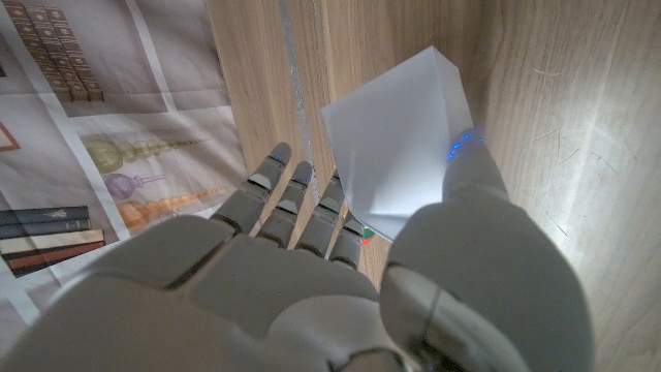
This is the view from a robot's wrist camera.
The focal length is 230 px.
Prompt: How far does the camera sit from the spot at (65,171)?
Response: 15.0 inches

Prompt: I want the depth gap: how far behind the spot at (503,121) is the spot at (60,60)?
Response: 5.3 inches

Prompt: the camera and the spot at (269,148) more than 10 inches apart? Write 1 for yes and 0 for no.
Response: 1

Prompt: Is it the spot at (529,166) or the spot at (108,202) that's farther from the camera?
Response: the spot at (108,202)

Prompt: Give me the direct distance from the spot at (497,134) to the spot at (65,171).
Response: 24.6 inches

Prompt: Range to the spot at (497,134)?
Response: 9.3 inches

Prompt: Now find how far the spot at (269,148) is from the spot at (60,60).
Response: 13.3 inches

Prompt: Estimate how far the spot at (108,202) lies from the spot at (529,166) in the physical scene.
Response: 25.1 inches

